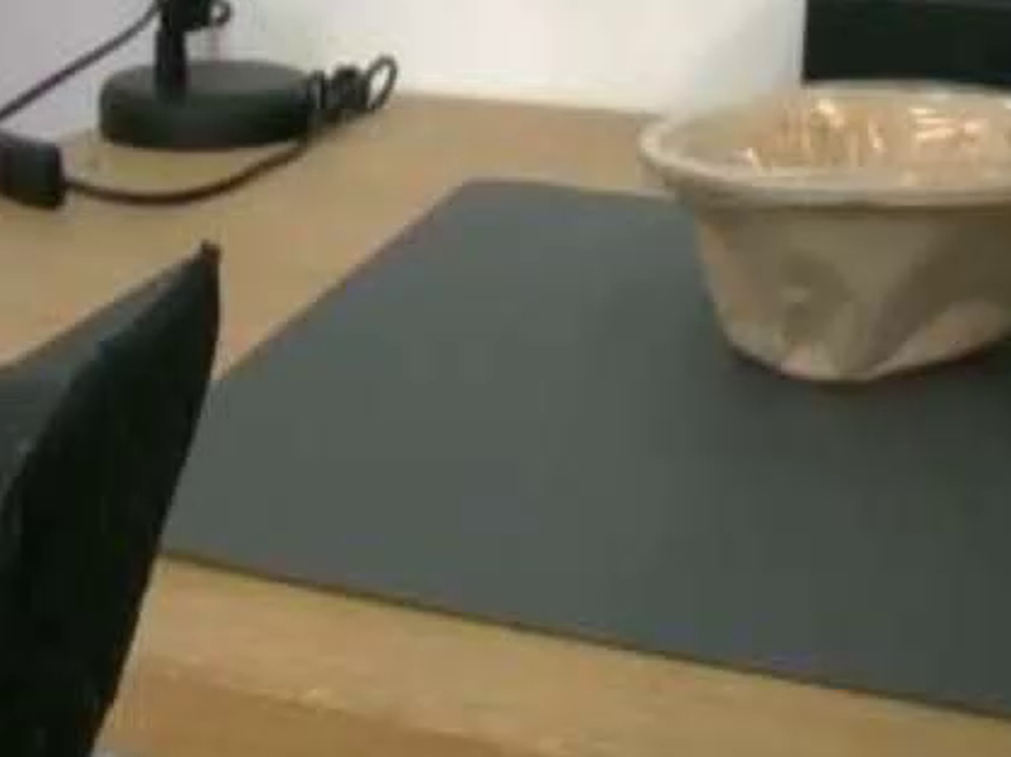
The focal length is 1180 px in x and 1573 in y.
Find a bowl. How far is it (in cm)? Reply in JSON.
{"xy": [888, 228], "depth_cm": 40.5}
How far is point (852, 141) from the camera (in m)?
0.524
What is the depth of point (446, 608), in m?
0.328
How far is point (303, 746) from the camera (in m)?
0.303
